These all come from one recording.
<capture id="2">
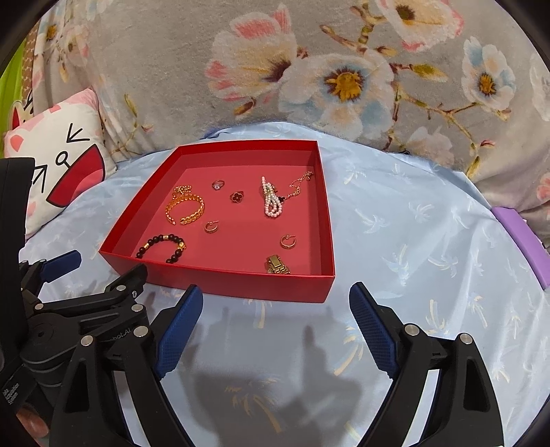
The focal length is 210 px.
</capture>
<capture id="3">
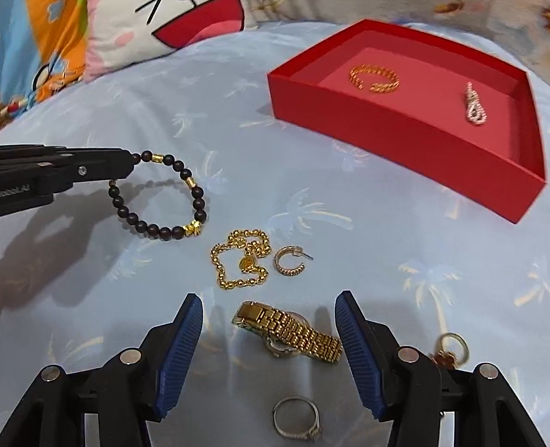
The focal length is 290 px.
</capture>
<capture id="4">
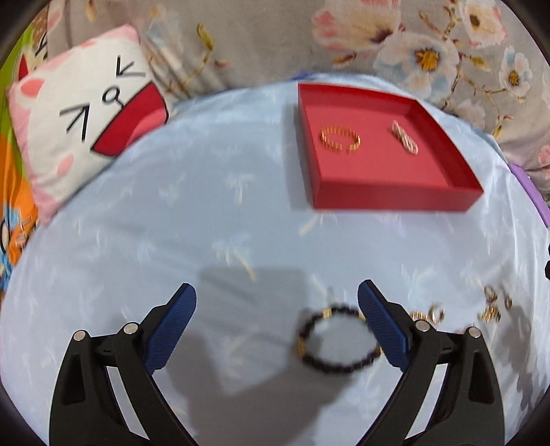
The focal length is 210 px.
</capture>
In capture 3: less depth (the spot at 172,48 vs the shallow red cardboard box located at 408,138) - The shallow red cardboard box located at 408,138
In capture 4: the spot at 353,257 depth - 18.4 cm
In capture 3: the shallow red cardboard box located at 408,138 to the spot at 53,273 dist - 27.2 cm
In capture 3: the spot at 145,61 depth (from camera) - 46.7 cm
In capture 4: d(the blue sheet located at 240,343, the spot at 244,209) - 13.4 cm
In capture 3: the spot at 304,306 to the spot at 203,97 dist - 27.7 cm
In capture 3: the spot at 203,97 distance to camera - 31.5 cm
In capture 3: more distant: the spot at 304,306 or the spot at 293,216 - The spot at 293,216
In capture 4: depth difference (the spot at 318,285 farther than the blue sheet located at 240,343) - 3.0 cm
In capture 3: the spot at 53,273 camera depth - 15.8 cm
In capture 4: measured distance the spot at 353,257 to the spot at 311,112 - 26.6 cm
